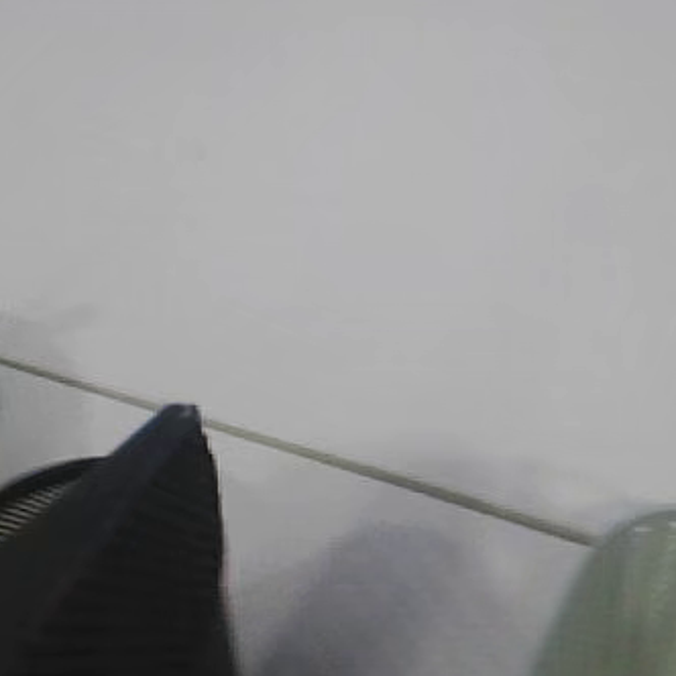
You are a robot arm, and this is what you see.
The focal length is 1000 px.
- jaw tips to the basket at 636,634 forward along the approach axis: 148 mm
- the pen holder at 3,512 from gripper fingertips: 226 mm
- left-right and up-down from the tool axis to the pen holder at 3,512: 132 mm to the left / 125 mm down
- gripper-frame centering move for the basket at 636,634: 59 mm to the right / 193 mm down
